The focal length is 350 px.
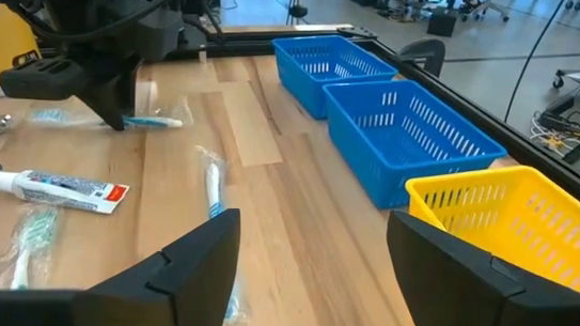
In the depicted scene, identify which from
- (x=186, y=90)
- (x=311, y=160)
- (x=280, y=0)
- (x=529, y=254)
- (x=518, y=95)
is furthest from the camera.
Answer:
(x=280, y=0)

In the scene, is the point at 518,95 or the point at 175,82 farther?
the point at 518,95

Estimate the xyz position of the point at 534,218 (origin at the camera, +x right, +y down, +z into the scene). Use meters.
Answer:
(0.183, 0.042, 0.260)

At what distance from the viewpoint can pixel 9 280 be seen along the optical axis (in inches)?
8.93

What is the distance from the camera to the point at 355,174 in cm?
34.1

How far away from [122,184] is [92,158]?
0.055 m

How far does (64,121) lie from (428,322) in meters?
0.433

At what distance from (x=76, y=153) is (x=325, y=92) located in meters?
0.259

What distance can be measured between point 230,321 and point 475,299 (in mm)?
181

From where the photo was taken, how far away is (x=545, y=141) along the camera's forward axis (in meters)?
2.007

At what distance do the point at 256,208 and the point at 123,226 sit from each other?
0.347 ft

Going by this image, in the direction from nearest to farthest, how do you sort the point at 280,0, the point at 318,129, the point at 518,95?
1. the point at 318,129
2. the point at 518,95
3. the point at 280,0

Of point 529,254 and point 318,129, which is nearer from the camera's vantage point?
point 529,254

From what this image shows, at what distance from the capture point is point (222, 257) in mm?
86

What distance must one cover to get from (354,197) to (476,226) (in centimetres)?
10.1

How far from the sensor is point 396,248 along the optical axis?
99 mm

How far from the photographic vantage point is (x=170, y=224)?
0.276m

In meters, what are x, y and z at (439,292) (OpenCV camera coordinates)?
(0.033, 0.029, 0.077)

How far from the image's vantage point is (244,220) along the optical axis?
0.935ft

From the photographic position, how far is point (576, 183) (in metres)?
0.323

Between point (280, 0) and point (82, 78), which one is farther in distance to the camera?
point (280, 0)

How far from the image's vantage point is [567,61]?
315.9 centimetres

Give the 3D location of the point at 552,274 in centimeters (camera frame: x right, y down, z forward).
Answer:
(18.6, 7.9, 24.6)
